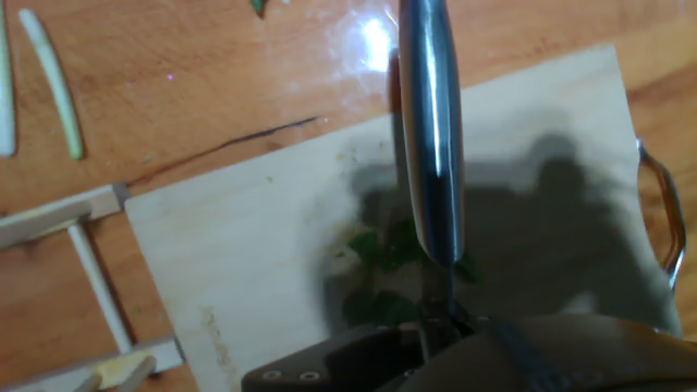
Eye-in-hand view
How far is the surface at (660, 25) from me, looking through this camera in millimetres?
321 millimetres
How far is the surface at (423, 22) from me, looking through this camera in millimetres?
173 millimetres
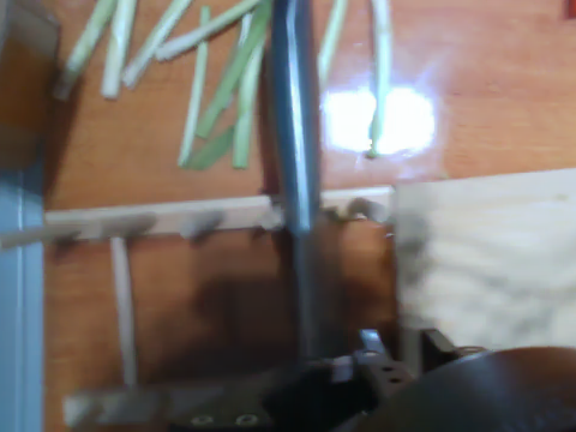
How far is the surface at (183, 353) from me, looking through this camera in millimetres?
358 millimetres
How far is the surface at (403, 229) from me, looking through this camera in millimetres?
331 millimetres
